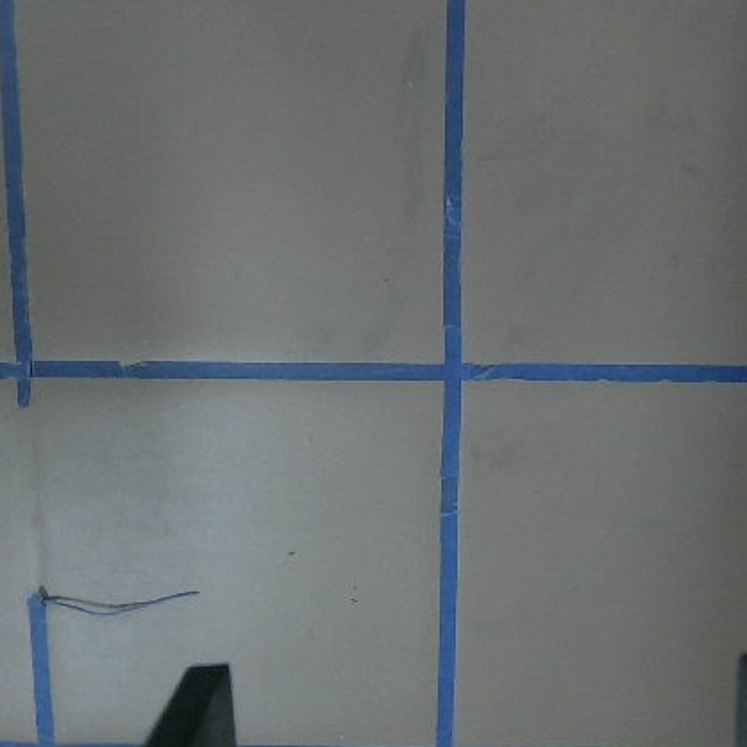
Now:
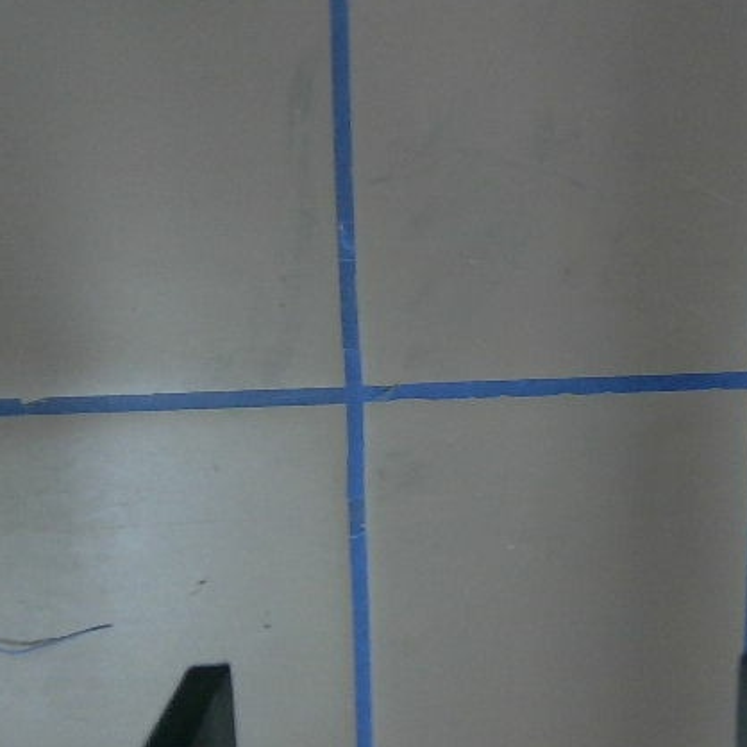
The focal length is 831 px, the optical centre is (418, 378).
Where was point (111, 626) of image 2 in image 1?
[198, 593]
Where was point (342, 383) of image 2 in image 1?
[442, 360]
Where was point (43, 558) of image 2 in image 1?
[134, 522]
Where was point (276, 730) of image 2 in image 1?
[355, 704]
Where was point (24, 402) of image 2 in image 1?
[123, 365]
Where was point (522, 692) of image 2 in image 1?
[604, 678]
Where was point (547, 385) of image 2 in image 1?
[647, 370]
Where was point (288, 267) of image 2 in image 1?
[394, 241]
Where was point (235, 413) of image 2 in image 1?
[332, 386]
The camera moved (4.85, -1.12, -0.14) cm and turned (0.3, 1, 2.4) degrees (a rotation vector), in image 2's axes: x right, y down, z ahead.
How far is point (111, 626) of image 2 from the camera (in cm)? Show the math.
Same point in image 1: (198, 593)
Lens distortion: small
With the camera's turn undone = (198, 593) rotated by (-0.3, -1, -2.4) degrees = (191, 608)
Parallax in x = 191 − 111 = 80 px
Pixels from centre = 191 − 418 = -227 px
Depth = (focal length × move right − pixels from centre × move ahead) / parallax = (831 × 4.85 − (-227) × (-0.14)) / 80 = (4030.35 − 31.78) / 80 = 3998.57 / 80 = 50.0 cm
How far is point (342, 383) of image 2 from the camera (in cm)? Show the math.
Same point in image 1: (442, 360)
Lens distortion: small
With the camera's turn undone = (442, 360) rotated by (-0.3, -1, -2.4) degrees = (427, 364)
Parallax in x = 427 − 342 = 85 px
Pixels from centre = 427 − 418 = 9 px
Depth = (focal length × move right − pixels from centre × move ahead) / parallax = (831 × 4.85 − 9 × (-0.14)) / 85 = (4030.35 − (-1.26)) / 85 = 4031.61 / 85 = 47.4 cm
